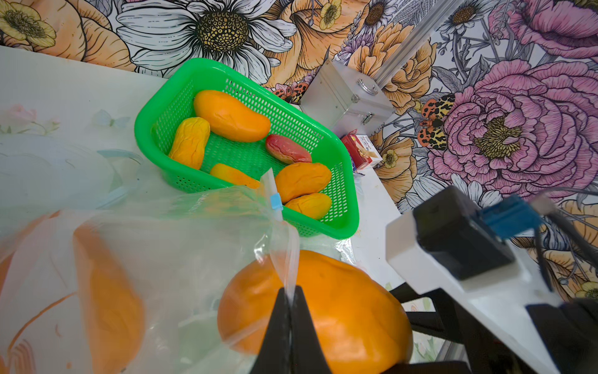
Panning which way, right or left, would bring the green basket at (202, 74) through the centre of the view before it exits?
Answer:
left
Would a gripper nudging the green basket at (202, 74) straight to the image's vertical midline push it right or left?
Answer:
right
